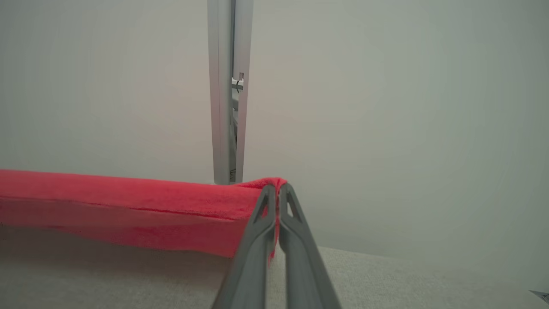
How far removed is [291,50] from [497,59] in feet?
1.035

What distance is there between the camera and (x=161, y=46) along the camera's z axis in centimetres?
37.8

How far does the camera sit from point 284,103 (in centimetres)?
39.7

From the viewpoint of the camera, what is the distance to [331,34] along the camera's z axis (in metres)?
0.331

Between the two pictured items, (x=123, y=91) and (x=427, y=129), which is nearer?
(x=427, y=129)

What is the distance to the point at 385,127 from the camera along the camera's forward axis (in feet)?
1.265

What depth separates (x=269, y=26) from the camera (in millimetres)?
340

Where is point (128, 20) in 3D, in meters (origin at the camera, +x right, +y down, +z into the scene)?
(-0.256, -0.236, 0.364)

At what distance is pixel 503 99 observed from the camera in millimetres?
330

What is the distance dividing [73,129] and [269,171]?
48.1cm

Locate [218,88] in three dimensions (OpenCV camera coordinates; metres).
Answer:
(-0.105, -0.126, 0.406)

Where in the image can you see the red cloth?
(128, 206)

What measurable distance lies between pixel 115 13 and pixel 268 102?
12.23 inches

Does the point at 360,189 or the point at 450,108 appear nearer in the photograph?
the point at 450,108

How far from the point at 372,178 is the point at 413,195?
0.318 ft

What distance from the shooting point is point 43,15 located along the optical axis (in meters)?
0.376

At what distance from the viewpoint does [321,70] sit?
359mm
